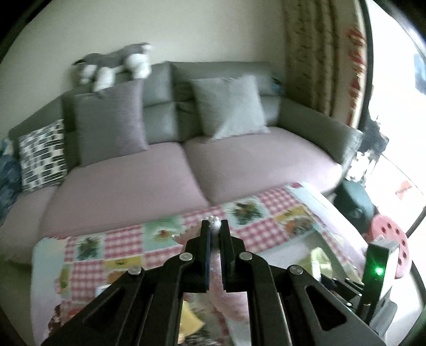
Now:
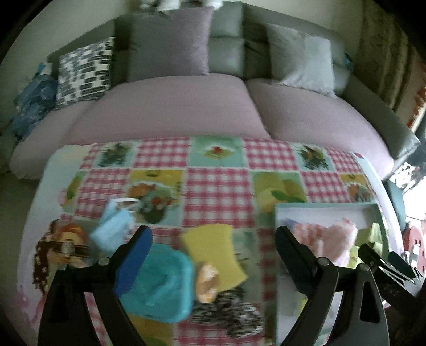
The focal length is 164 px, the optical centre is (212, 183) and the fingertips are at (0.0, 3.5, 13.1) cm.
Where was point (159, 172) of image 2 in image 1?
[124, 260]
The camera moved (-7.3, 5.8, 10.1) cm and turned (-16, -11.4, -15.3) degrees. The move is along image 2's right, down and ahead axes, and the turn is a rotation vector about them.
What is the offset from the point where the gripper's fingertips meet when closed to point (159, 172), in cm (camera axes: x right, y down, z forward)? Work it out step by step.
Match in image 1: (124, 260)
Lens distortion: too large to triangulate
Depth by eye ~ 31.9 cm
Right of the camera ~ -10.8 cm
Down from the camera ~ -2.3 cm
From the fingertips = (right, down, depth) - fingertips = (-10.8, -2.3, 31.9) - (0.0, 3.5, 13.1) = (-10.8, -5.8, 18.8) cm
Would the fingertips close on that exact spot? no
